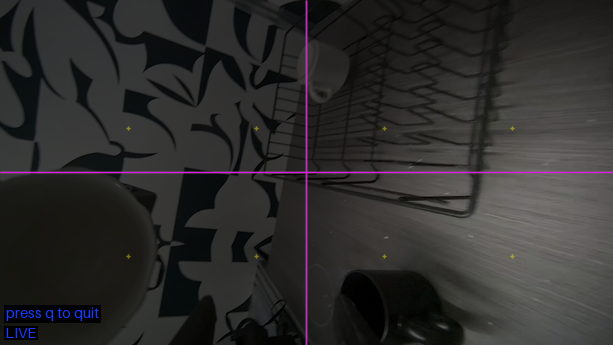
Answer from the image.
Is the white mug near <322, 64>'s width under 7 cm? Nope.
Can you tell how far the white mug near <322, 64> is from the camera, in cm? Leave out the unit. 47.8
